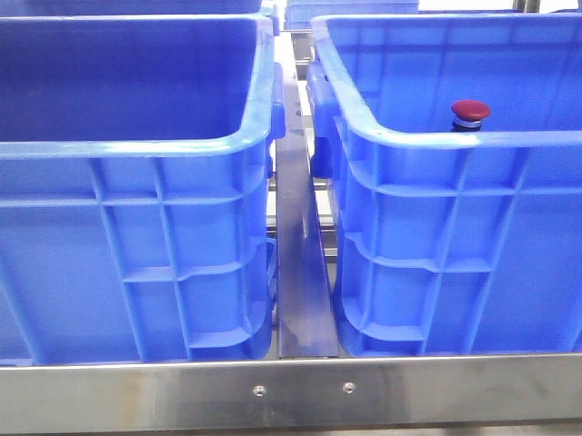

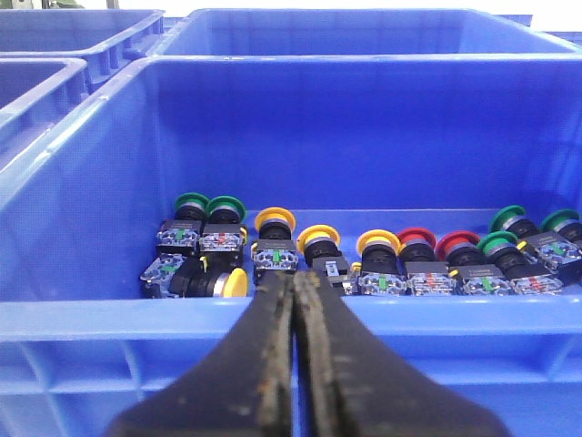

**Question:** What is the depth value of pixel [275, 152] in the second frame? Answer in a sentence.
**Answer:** From the look of it, pixel [275, 152] in the second frame is 44.1cm from the camera.

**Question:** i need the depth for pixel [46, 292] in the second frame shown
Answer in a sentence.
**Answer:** Pixel [46, 292] in the second frame shown has a depth from the camera of 21.7cm.

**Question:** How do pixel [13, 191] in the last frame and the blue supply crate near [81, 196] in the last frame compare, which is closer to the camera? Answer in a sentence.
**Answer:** For pixel [13, 191] in the last frame versus the blue supply crate near [81, 196] in the last frame, closer to the camera is pixel [13, 191] in the last frame.

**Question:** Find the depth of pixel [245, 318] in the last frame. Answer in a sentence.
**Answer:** The range from the camera to pixel [245, 318] in the last frame is 8.7cm.

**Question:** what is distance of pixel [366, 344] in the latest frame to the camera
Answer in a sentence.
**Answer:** In camera coordinates, pixel [366, 344] in the latest frame has a depth of 7.7cm.

